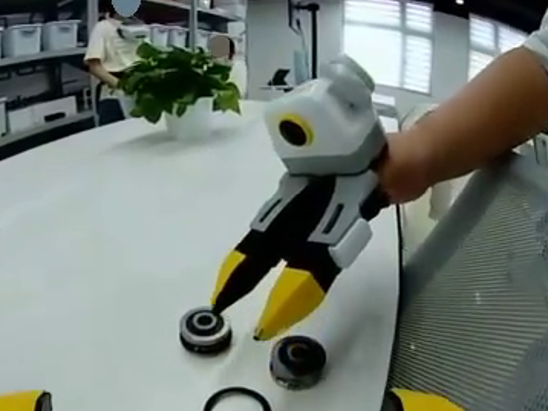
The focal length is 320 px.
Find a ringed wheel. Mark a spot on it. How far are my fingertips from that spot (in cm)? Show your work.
Where the fingertips would meet: at (242, 399), depth ≈ 11.6 cm
Ringed wheel: at (204, 329), depth ≈ 24.8 cm
Forward = object depth - fingertip depth = 24.8 - 11.6 = 13.2 cm
Right of the fingertips ≈ -2.6 cm
Down from the fingertips ≈ 0.5 cm
Distance = √(forward² + right² + down²) = √(13.2² + (-2.6)² + 0.5²) = 13.5 cm
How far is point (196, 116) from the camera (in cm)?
88.5
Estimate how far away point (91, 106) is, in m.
2.514
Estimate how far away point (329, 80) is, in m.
0.190
